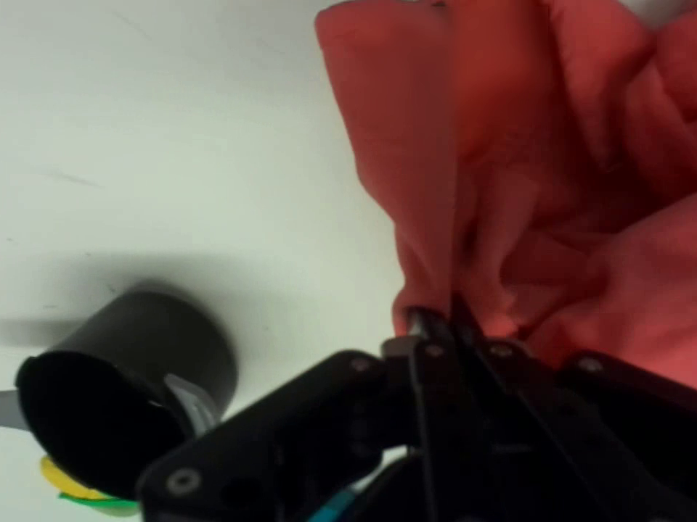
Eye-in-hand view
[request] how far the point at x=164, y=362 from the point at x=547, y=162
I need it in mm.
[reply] 228
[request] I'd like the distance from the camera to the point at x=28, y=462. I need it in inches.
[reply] 18.5
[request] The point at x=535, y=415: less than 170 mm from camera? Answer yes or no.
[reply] yes
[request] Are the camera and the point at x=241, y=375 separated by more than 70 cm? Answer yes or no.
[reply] no
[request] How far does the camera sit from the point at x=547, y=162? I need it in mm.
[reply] 254
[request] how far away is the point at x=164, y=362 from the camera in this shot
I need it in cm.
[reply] 29.9
